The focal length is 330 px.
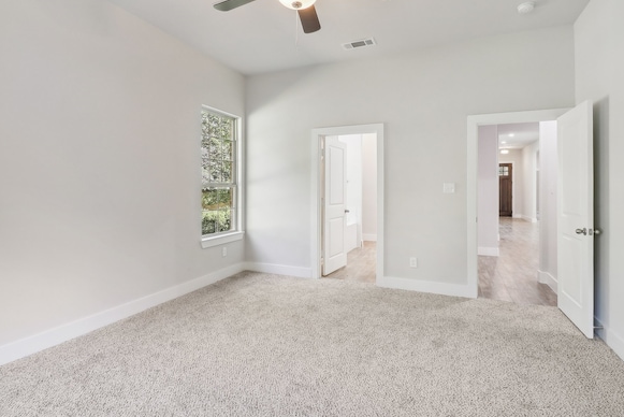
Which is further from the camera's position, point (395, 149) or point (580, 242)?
point (395, 149)

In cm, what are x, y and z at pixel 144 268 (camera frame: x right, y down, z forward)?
(-174, 62, 348)

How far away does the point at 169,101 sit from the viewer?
146 inches

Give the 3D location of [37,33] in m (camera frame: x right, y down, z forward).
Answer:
(-2.11, -1.34, 2.56)

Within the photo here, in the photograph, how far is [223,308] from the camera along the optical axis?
3.46 metres

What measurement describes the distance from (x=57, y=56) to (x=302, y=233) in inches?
127

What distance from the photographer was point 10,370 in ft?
7.60

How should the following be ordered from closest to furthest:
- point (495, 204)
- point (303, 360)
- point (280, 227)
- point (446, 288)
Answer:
1. point (303, 360)
2. point (446, 288)
3. point (280, 227)
4. point (495, 204)

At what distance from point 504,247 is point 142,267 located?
6.87 meters

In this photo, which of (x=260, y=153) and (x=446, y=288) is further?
(x=260, y=153)

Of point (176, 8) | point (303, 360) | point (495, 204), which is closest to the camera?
point (303, 360)

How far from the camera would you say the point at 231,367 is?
2.33 meters

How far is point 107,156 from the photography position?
121 inches

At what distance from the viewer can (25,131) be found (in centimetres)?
249

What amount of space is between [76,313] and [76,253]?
51 cm

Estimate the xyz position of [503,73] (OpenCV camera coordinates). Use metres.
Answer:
(2.11, -1.49, 3.66)

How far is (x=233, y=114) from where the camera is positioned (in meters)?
4.79

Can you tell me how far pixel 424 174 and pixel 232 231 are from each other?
9.18ft

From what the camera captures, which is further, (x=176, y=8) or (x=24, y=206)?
(x=176, y=8)

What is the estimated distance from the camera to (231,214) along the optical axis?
16.4ft

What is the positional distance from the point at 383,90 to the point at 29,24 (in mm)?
3483

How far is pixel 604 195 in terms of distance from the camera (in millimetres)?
2738

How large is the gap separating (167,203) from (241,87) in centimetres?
218
